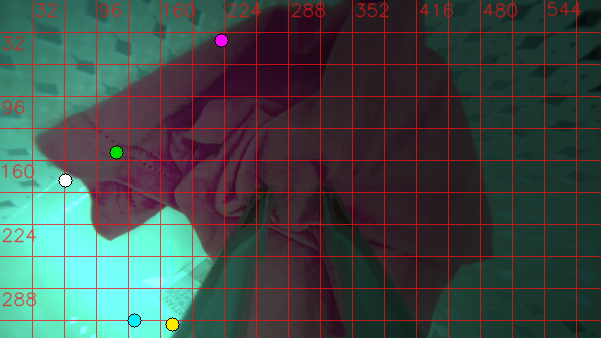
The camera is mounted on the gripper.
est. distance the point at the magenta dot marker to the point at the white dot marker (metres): 0.08
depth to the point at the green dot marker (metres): 0.09
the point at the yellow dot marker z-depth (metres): 0.10
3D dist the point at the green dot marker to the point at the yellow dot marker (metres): 0.08
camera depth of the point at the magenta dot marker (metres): 0.09
